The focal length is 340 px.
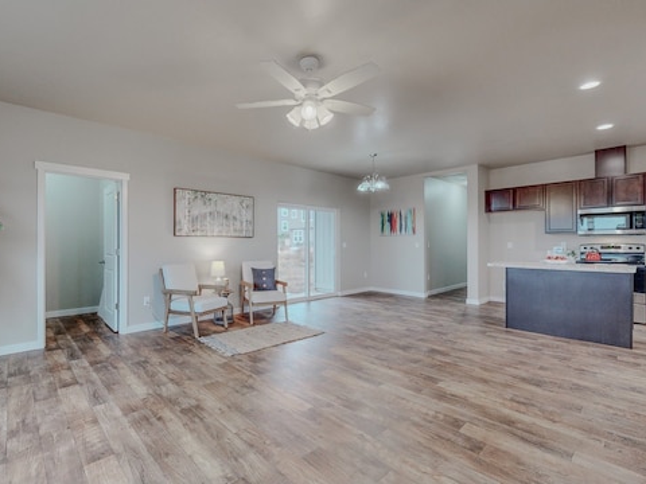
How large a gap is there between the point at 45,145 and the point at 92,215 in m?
2.12

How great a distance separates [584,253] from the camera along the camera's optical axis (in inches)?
236

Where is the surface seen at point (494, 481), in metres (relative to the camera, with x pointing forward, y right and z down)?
(1.82, 0.86, 1.23)

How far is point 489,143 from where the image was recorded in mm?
5303

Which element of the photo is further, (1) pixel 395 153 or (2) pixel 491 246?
(2) pixel 491 246

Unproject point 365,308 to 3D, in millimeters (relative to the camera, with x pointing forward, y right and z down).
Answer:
(6185, 728, 1198)

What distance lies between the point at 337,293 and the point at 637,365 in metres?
4.75

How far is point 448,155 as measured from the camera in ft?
19.5

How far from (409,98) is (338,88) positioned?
53.8 inches

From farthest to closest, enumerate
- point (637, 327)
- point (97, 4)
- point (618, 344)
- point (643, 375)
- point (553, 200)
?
point (553, 200) > point (637, 327) > point (618, 344) > point (643, 375) > point (97, 4)

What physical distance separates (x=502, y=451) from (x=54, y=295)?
608cm

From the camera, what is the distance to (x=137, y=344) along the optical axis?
3.77 m

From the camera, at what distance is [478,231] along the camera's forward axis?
22.3 feet

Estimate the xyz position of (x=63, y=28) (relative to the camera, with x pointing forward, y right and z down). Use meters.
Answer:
(2.19, -1.80, -1.48)

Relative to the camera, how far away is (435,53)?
2.73 meters

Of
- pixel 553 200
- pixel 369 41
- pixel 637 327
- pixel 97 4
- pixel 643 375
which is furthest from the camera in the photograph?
pixel 553 200

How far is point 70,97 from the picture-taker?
10.6ft

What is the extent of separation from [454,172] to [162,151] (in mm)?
5470

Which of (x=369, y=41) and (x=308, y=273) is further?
(x=308, y=273)

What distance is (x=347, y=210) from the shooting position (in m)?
7.76

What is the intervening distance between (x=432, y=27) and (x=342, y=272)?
5.61m

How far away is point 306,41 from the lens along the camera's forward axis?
2479 mm

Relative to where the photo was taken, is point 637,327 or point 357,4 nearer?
point 357,4
